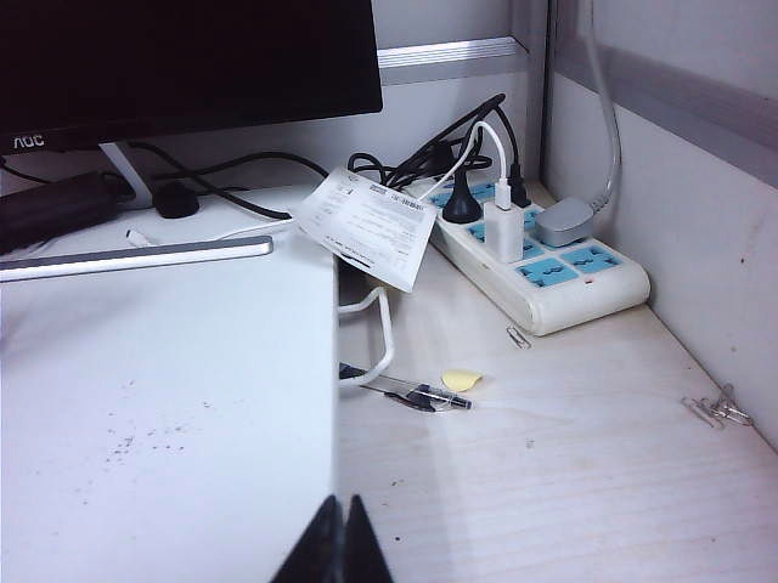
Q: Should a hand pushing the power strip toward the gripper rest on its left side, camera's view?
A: No.
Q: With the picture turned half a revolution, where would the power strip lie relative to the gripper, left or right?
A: Left.
